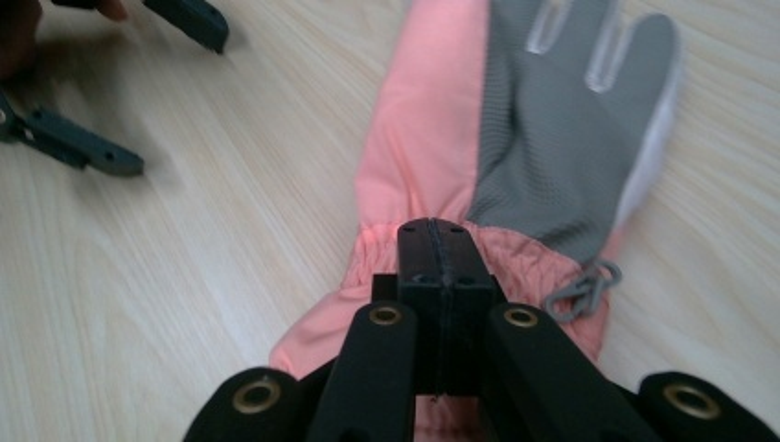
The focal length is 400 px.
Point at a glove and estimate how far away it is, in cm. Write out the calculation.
Position in the image: (521, 124)
Opposite edges: (365, 150), (612, 250)
Span in pixels = √((612 − 365)² + (250 − 150)²) = 266 px
Real span ≈ 9.9 cm
Distance = focal length × real span ÷ span in pixels = 400 × 9.9 ÷ 266 = 14.9 cm
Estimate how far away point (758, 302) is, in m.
0.14
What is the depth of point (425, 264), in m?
0.09
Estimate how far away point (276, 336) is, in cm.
15.1
